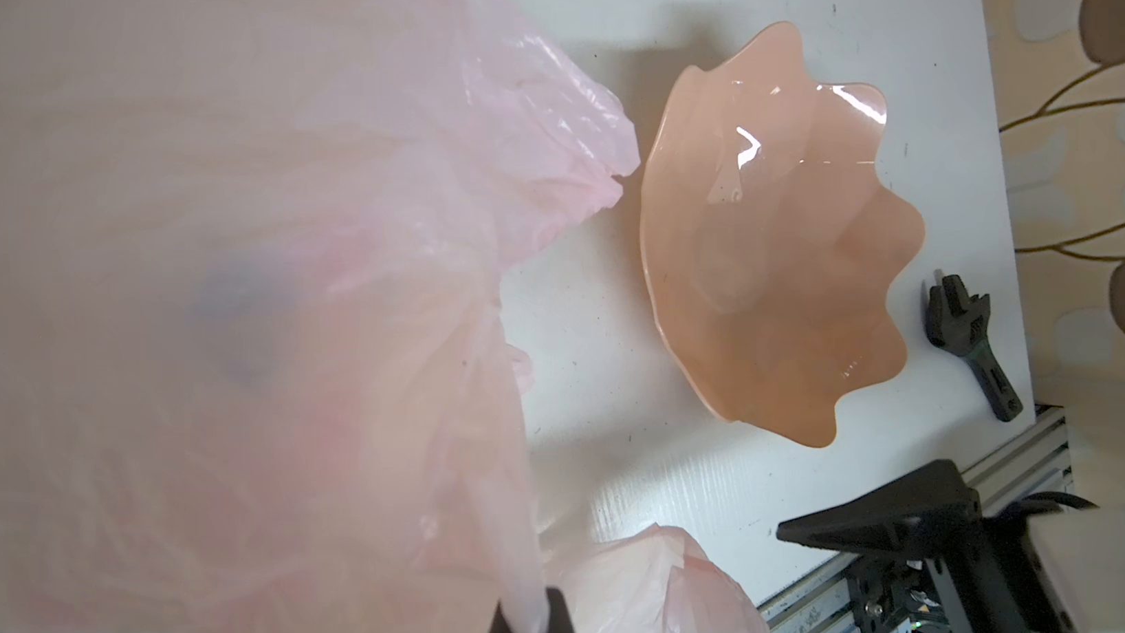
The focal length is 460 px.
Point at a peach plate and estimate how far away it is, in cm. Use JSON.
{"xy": [781, 241], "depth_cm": 37.0}
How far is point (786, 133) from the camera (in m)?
0.345
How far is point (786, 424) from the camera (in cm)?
31.0
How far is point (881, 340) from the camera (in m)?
0.341
